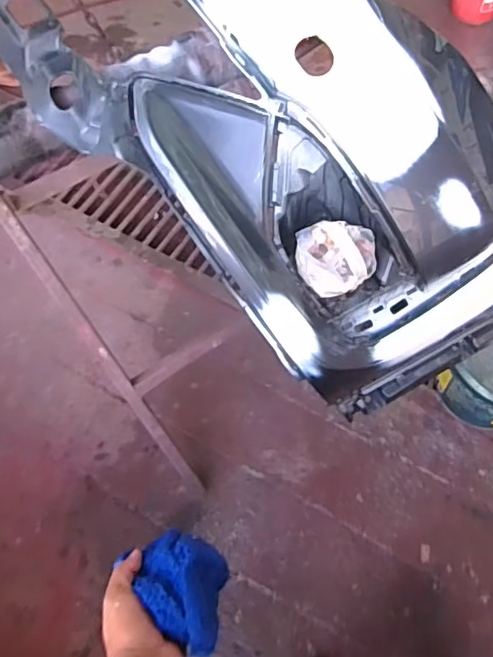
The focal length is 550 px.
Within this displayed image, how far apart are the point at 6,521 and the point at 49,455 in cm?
16.4

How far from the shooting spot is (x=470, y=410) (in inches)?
50.46

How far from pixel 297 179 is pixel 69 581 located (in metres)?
1.193

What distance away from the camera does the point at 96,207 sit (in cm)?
183.4

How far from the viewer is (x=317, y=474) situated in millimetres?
1420

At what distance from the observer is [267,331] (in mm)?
633

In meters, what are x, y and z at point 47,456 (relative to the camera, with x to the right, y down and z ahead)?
(-0.475, 0.301, 1.569)

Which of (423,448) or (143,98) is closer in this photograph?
(143,98)

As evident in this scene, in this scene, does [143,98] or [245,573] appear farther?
[245,573]

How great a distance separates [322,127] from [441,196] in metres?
0.166

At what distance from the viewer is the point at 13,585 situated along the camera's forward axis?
4.788ft

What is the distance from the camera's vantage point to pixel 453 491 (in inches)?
53.38

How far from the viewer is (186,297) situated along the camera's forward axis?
1716 millimetres

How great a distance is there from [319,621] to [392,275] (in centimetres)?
95.4

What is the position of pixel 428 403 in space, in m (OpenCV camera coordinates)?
(0.499, 0.186, 1.451)

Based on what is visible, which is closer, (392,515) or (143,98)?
(143,98)

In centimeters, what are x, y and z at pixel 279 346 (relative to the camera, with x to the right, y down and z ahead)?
(4.6, 1.4, 64.1)

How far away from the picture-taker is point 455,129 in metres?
0.794

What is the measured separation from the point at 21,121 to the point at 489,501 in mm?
1281

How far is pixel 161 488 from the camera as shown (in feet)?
4.892

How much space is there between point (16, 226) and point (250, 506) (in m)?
0.827
